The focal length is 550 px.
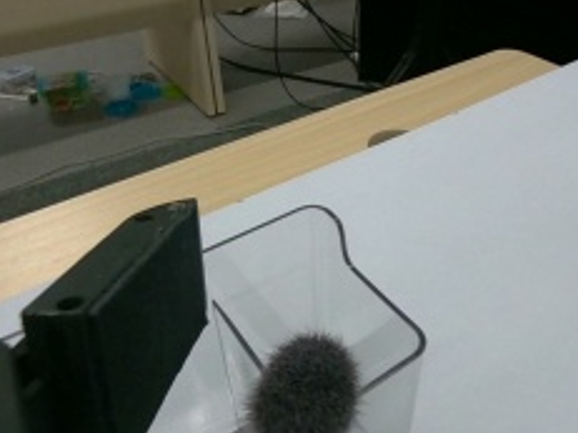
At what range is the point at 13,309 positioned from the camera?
30.1 centimetres

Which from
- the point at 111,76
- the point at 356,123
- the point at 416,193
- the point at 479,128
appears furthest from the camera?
the point at 111,76

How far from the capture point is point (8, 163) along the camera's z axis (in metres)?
1.716

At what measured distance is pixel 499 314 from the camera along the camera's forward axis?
27.5cm

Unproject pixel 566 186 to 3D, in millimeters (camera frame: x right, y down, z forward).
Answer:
(190, -20, 350)

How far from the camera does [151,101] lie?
1983 mm

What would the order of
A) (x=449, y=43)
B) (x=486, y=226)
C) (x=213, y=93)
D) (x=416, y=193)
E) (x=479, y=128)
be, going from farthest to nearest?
1. (x=213, y=93)
2. (x=449, y=43)
3. (x=479, y=128)
4. (x=416, y=193)
5. (x=486, y=226)

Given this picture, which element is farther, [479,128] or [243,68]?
[243,68]

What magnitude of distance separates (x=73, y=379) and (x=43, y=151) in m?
1.850

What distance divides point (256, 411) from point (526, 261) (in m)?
0.244

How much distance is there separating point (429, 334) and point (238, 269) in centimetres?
12.8

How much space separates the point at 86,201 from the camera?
40.4cm

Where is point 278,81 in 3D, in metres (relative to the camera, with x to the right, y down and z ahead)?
(-0.033, -0.509, 2.050)

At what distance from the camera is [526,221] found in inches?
12.97

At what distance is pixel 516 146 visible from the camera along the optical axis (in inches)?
15.31

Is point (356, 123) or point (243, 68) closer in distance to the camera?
point (356, 123)

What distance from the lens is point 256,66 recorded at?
2.125m

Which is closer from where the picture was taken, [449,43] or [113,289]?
[113,289]

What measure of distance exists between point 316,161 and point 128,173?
4.286 ft

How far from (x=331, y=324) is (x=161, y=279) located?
0.133 metres

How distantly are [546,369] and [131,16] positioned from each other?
5.051ft

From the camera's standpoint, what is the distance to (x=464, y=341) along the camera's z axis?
0.862 ft

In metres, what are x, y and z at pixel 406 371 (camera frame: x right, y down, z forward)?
(0.034, 0.044, 0.155)
